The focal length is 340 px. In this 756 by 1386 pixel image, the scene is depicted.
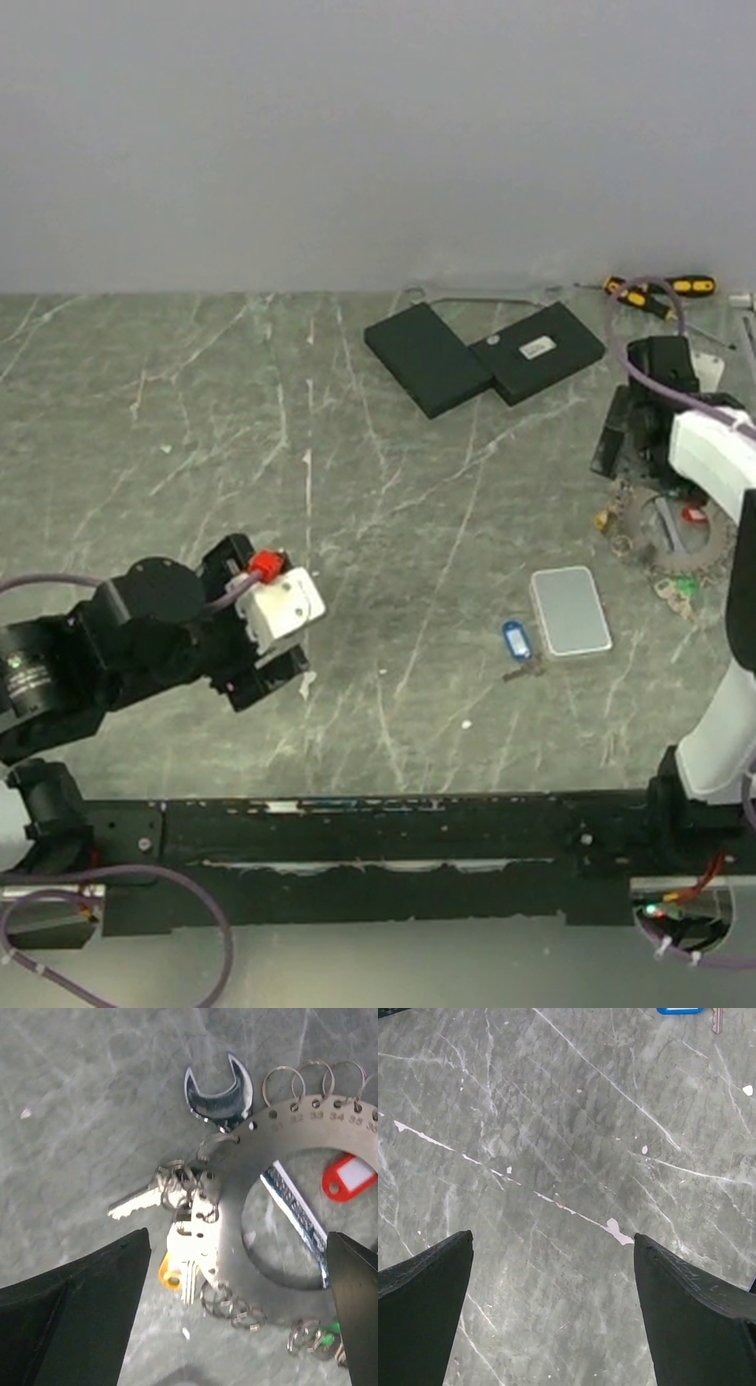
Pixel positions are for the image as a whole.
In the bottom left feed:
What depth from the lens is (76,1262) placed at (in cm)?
11.2

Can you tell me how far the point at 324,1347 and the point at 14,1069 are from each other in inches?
9.44

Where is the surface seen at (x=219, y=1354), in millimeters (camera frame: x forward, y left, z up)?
(221, -20, -102)

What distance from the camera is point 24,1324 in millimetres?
74

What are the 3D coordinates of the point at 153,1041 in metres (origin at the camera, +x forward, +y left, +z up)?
(0.173, 0.017, 0.077)

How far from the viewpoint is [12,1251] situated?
0.692ft

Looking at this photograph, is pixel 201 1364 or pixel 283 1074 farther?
pixel 201 1364

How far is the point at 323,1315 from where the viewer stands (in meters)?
0.208

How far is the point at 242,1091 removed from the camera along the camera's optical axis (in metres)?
0.175

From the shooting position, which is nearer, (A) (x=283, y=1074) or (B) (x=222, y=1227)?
(A) (x=283, y=1074)

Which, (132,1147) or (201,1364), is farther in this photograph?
(201,1364)

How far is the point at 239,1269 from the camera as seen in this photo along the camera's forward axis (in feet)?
0.666

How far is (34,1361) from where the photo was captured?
0.077 meters

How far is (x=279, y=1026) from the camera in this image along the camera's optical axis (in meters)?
0.165

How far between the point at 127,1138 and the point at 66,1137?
0.031 m

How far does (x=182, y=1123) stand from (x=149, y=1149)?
0.023m

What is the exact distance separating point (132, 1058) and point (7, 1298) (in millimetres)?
130
